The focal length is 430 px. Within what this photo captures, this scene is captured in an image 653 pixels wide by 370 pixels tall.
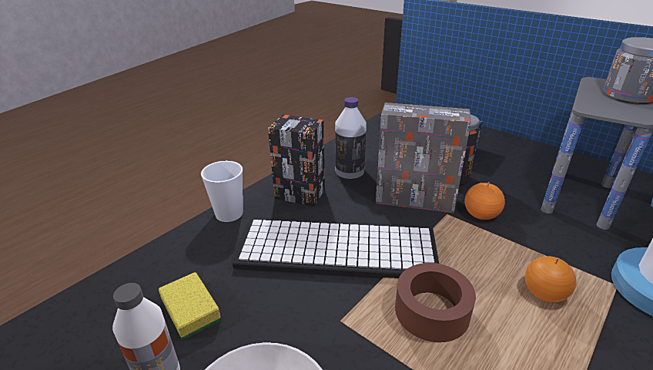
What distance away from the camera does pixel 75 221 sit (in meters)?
1.938

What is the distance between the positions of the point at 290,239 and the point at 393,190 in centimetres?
24.2

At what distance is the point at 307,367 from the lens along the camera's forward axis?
54.5cm

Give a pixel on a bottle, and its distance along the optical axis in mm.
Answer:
[350,141], 944 mm

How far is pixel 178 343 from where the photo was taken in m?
0.627

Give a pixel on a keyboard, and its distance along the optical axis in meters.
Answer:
(334,247), 0.769 meters

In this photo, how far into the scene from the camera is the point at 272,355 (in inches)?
22.15

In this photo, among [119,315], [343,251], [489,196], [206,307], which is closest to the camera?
[119,315]

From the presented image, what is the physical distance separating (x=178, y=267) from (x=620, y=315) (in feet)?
2.382

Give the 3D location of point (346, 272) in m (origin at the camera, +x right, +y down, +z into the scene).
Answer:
(0.035, 0.149, 0.729)

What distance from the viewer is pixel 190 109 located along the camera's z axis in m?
2.999

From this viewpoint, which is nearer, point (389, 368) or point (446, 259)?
point (389, 368)

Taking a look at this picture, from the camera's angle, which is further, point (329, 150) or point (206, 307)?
point (329, 150)

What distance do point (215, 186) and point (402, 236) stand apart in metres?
0.362

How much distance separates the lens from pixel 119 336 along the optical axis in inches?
19.79

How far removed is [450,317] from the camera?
0.598 metres

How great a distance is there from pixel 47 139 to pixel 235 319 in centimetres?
256.5

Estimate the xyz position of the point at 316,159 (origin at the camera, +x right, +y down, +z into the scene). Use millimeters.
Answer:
(-21, -51, 865)

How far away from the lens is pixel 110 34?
3.533 meters
